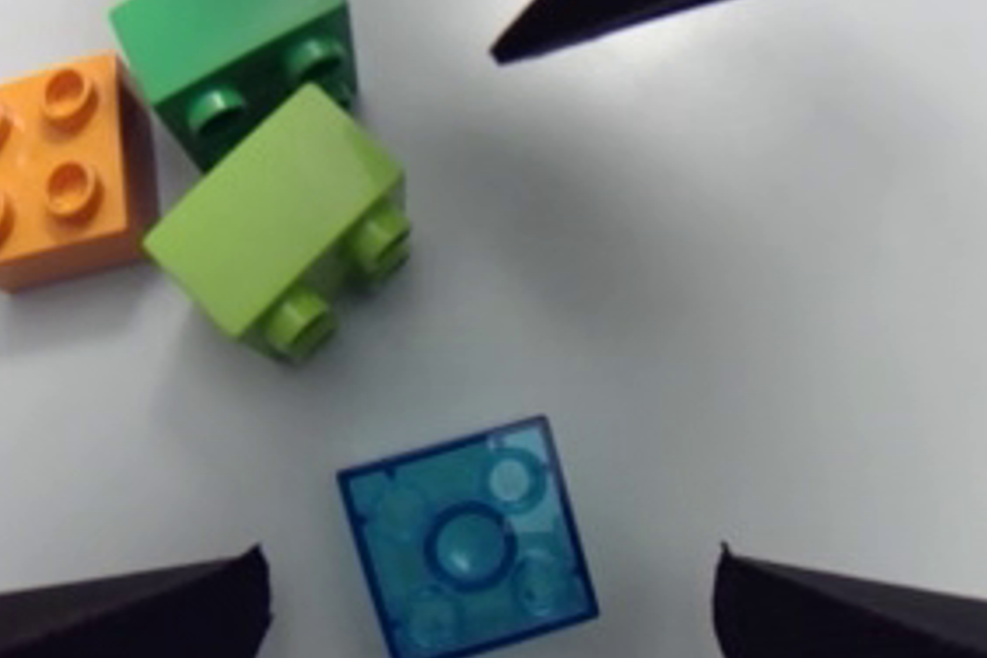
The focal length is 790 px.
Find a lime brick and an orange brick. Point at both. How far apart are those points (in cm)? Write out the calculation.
Lime brick: pixel (278, 211), depth: about 9.9 cm
Orange brick: pixel (47, 169), depth: about 10.8 cm
Gap in the image plane: about 4.3 cm
Depth gap = 10.8 - 9.9 = 0.9 cm
Total distance = sqrt(gap in the image plane^2 + depth gap^2) = sqrt(4.3^2 + 0.9^2) = 4.4 cm
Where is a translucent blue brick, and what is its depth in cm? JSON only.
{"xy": [467, 540], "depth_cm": 11.1}
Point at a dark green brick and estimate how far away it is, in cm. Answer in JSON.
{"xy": [236, 36], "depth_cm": 10.0}
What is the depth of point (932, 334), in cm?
14.1
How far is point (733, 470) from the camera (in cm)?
13.5
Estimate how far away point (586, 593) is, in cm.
11.2
